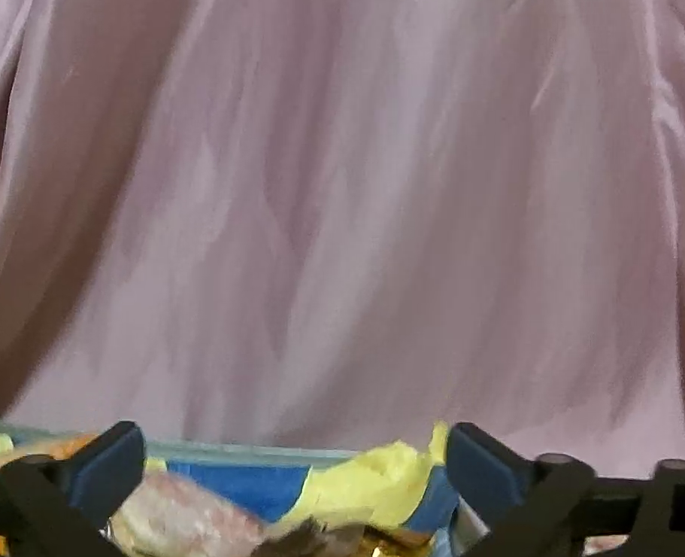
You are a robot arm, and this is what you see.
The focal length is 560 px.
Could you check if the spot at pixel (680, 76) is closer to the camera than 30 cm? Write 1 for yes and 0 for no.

0

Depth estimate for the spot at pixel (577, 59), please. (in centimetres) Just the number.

39.8

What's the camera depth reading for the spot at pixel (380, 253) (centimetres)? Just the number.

39.1

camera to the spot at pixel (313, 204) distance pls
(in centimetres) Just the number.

40.0

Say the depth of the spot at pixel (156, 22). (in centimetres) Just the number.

42.9

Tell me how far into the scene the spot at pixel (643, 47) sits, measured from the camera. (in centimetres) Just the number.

45.3

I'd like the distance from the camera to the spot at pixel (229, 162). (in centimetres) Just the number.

43.6

